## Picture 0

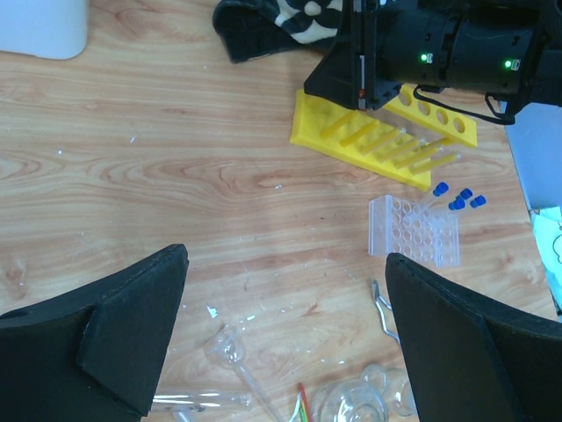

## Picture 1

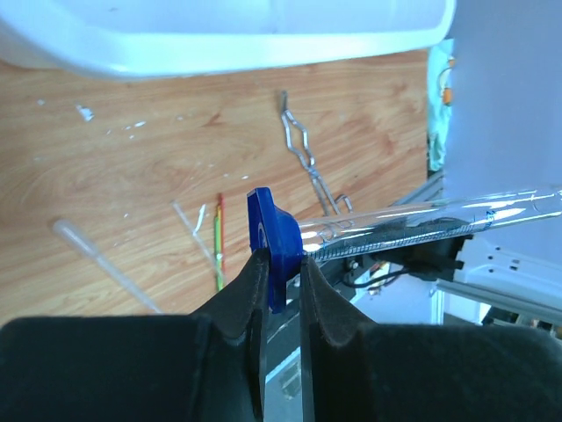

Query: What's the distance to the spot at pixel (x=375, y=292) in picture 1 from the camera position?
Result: 644 millimetres
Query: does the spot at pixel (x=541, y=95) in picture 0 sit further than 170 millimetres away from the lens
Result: yep
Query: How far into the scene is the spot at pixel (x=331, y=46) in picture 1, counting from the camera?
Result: 178 millimetres
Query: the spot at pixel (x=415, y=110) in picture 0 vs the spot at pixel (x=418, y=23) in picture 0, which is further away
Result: the spot at pixel (x=415, y=110) in picture 0
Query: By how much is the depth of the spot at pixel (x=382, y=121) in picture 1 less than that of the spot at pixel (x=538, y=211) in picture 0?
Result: 108 millimetres
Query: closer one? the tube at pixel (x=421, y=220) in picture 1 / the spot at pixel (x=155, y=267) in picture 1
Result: the tube at pixel (x=421, y=220) in picture 1
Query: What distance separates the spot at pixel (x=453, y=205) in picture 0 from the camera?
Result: 433 millimetres
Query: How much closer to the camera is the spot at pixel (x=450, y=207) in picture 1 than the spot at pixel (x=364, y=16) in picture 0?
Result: 88 millimetres
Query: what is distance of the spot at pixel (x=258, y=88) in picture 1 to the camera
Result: 374 millimetres
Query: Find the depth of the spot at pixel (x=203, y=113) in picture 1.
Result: 332 millimetres
